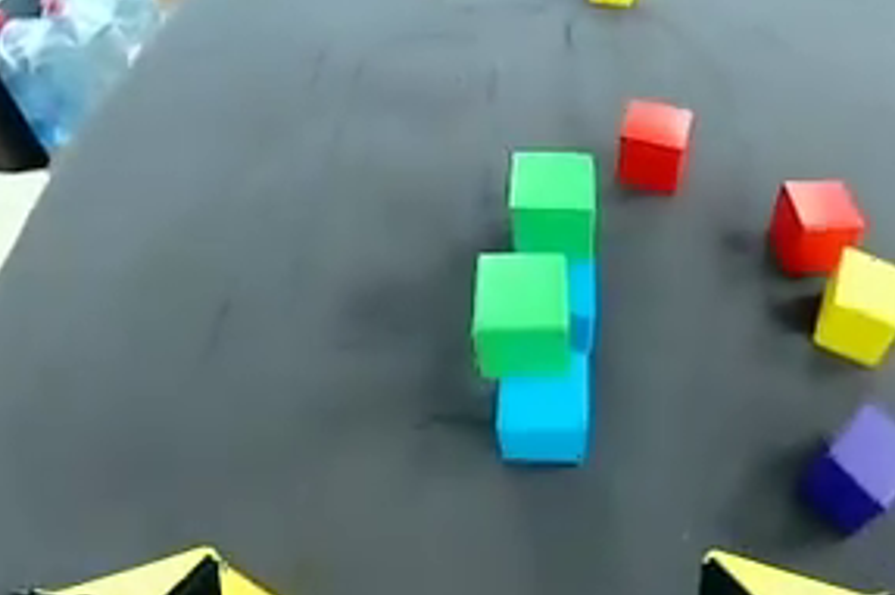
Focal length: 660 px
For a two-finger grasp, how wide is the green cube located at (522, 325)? 3.0 centimetres or so.
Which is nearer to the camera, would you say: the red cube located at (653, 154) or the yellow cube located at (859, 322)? Looks like the yellow cube.
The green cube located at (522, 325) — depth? Maybe 20.0 centimetres.
